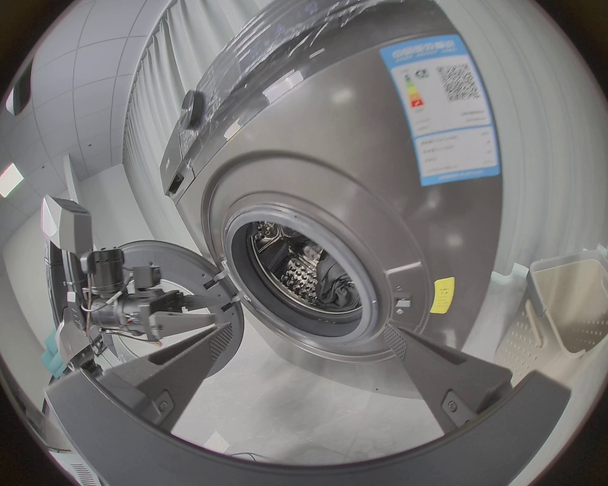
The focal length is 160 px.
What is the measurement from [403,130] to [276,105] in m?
0.114

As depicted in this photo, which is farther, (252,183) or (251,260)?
(251,260)

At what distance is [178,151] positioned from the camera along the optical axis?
0.233m

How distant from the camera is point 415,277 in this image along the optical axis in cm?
15.4

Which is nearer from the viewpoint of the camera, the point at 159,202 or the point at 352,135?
the point at 352,135

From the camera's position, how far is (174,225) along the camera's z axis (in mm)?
1754

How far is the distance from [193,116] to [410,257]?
0.314 meters

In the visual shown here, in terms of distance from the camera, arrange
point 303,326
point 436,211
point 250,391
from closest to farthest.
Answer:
point 436,211 < point 303,326 < point 250,391

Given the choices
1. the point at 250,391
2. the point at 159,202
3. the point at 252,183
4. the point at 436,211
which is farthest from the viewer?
the point at 159,202

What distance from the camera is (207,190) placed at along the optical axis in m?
0.255

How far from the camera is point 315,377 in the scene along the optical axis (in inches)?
20.43

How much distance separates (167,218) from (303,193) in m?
2.464

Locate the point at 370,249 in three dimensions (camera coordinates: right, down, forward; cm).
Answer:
(7.2, 0.7, 17.2)

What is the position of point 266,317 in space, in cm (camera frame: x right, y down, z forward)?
(-11.0, 21.6, 44.2)

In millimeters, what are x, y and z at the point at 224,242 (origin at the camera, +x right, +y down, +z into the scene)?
(-165, 0, 322)

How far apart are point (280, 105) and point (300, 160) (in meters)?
0.057

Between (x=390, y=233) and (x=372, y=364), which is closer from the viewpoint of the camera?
(x=390, y=233)

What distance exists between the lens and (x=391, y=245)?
0.154 meters

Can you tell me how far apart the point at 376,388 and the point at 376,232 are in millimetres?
504

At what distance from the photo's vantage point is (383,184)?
0.125 meters

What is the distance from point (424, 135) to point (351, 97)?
0.201 feet

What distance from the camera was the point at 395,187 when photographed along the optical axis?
12.1cm

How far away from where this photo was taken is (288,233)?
2.077ft
